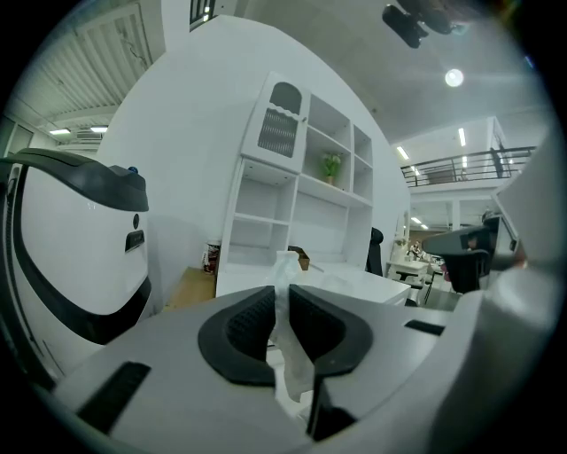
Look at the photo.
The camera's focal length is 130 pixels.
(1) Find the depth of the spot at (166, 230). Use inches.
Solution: around 23.2 in
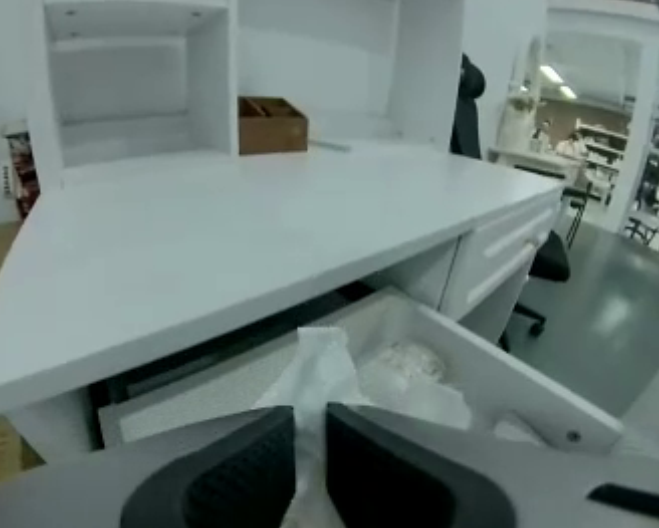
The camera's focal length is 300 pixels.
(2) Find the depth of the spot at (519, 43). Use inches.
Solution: around 58.9 in
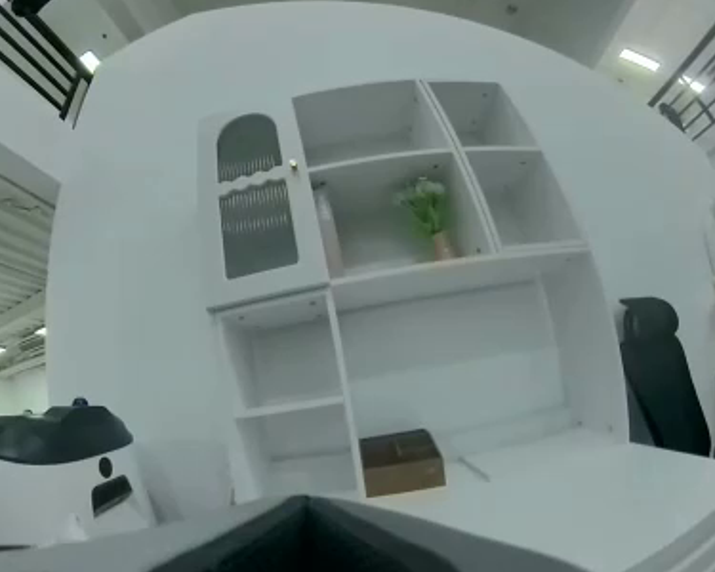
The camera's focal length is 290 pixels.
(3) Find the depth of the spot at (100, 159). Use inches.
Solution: around 43.6 in
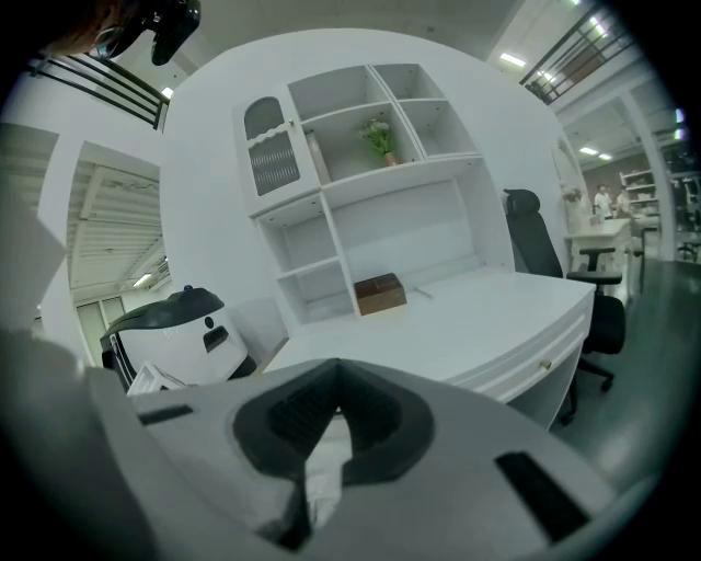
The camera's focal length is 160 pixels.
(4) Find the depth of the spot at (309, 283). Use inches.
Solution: around 32.3 in
